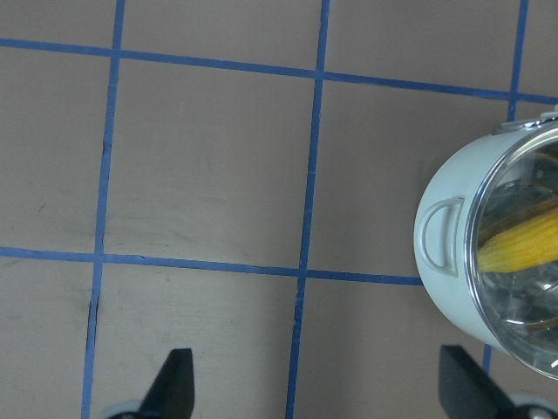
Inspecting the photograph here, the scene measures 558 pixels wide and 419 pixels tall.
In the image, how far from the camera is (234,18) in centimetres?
47.6

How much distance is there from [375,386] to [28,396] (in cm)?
41.0

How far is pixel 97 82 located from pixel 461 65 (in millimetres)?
436

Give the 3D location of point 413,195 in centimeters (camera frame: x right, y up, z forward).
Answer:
(15.9, 1.6, 49.1)

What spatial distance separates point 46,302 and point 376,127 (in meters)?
0.44

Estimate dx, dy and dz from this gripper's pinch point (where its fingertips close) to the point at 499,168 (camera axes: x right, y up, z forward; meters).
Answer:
(0.180, 0.095, 0.197)

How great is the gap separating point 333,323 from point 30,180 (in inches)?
15.46

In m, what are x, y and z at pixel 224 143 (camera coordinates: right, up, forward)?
(-0.069, 0.077, 0.477)

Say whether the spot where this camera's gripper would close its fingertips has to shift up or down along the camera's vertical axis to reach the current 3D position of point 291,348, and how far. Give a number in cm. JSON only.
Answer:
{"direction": "down", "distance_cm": 10.9}

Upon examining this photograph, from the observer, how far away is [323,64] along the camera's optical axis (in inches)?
19.02

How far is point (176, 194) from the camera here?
0.47 m

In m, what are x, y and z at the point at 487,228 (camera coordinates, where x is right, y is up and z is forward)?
(0.233, -0.022, 0.458)

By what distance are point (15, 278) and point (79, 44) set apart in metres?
0.28

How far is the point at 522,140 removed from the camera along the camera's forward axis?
359mm

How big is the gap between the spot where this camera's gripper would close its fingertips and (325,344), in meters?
0.34

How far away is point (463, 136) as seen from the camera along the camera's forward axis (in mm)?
494

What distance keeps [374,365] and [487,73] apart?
15.09 inches

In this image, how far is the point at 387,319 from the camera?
491 mm

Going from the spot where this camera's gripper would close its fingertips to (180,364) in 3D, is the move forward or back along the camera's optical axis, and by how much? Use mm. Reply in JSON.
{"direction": "back", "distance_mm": 29}

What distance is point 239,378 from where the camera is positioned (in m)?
0.48

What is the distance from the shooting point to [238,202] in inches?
18.85

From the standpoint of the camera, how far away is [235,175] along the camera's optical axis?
0.48m
